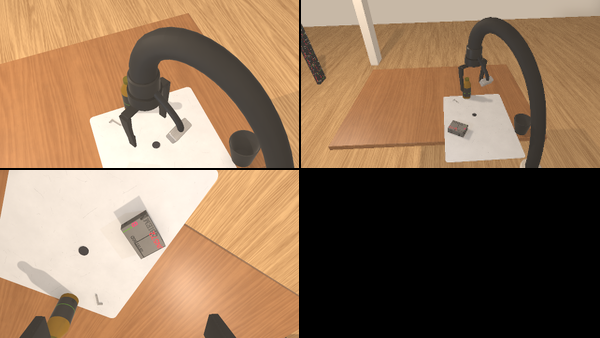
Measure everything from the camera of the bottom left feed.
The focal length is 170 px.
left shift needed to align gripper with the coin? yes
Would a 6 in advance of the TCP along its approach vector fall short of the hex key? yes
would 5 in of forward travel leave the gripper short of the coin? yes
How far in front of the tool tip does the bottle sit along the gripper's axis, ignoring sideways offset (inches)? 9.5 in
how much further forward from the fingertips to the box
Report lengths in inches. 11.1 in
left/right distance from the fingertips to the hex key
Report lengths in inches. 3.7 in to the left
